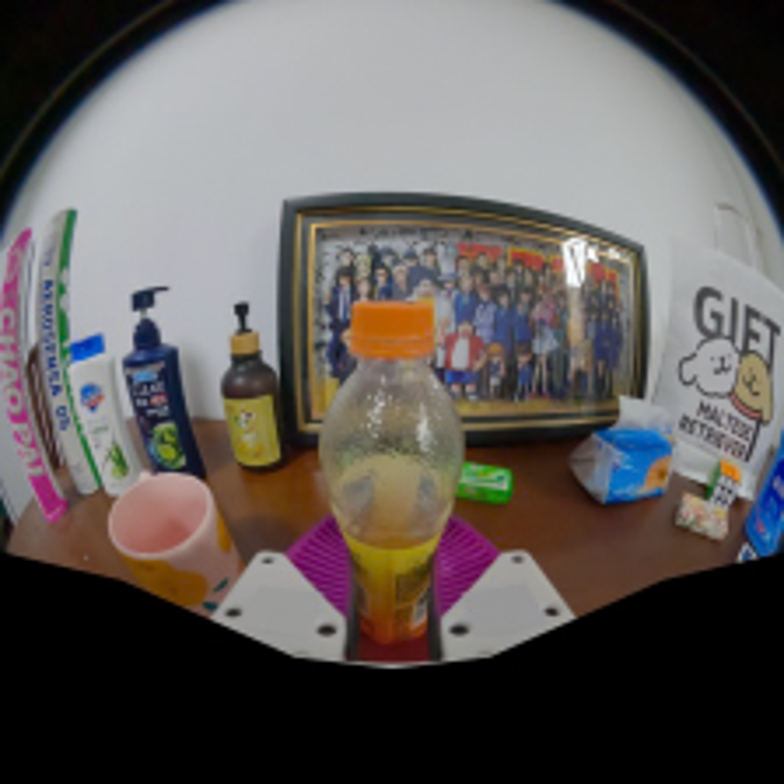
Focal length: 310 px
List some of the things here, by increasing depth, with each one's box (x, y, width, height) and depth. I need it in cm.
1. pink mug: [108, 472, 137, 144], 17.6 cm
2. dark blue pump bottle: [122, 287, 84, 193], 25.1 cm
3. green packet: [455, 462, 59, 42], 30.9 cm
4. brown pump bottle: [220, 301, 64, 171], 31.7 cm
5. framed group photo: [280, 192, 368, 252], 40.3 cm

